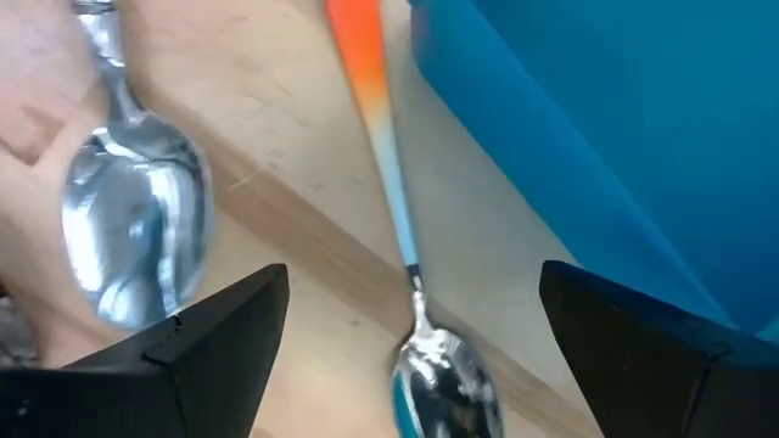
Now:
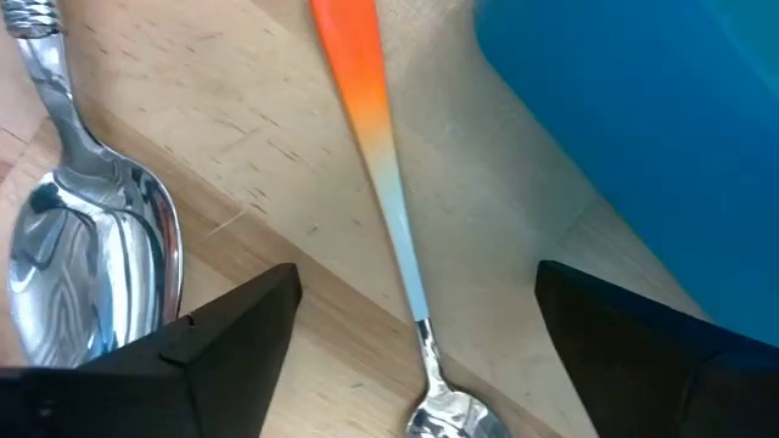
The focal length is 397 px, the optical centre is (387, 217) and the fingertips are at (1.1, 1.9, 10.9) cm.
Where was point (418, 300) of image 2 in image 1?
[409, 250]
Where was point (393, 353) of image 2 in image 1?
[387, 295]
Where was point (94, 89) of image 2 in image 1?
[139, 60]
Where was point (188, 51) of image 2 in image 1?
[217, 31]
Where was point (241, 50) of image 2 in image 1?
[263, 32]
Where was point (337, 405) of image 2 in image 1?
[337, 340]
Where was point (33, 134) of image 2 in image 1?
[85, 97]
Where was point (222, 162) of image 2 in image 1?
[244, 126]
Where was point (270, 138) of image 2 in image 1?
[286, 107]
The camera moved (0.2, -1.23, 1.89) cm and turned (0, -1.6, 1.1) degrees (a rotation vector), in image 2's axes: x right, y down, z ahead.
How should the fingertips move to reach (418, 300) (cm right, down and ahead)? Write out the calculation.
In image 1: (409, 250)
Lens distortion: small
With the camera's turn undone = (409, 250) rotated by (0, 1.6, -1.1) degrees = (421, 250)
Disparity in y = 250 - 300 = -50 px
Pixels from centre = 250 - 217 = 33 px
Depth = (focal length × move down - pixels from centre × move ahead) / disparity = (397 × (-1.23) - 33 × 1.89) / (-50) = (-488.31 - 62.37) / (-50) = -550.68 / (-50) = 11.0 cm
Right of the camera = (x - centre x) × depth / focal length = (418 - 387) × 11.0 / 397 = 0.9 cm
Down from the camera = (y - centre y) × depth / focal length = (300 - 217) × 11.0 / 397 = 2.3 cm
From the fingertips = (right, down, depth) - fingertips = (0.9, 2.3, 11.0) - (1.1, 1.9, 10.9) = (-0.2, 0.4, 0.1) cm
Between the fingers? yes
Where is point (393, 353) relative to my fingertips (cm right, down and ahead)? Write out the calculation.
In image 1: (387, 295)
Lens distortion: small
With the camera's turn undone = (387, 295) rotated by (0, 1.6, -1.1) degrees = (400, 295)
Disparity in y = 295 - 353 = -58 px
Pixels from centre = 295 - 217 = 78 px
Depth = (focal length × move down - pixels from centre × move ahead) / disparity = (397 × (-1.23) - 78 × 1.89) / (-58) = (-488.31 - 147.42) / (-58) = -635.73 / (-58) = 11.0 cm
Right of the camera = (x - centre x) × depth / focal length = (393 - 387) × 11.0 / 397 = 0.2 cm
Down from the camera = (y - centre y) × depth / focal length = (353 - 217) × 11.0 / 397 = 3.8 cm
From the fingertips = (right, down, depth) - fingertips = (0.2, 3.8, 11.0) - (1.1, 1.9, 10.9) = (-0.9, 1.9, 0.1) cm
Between the fingers? maybe
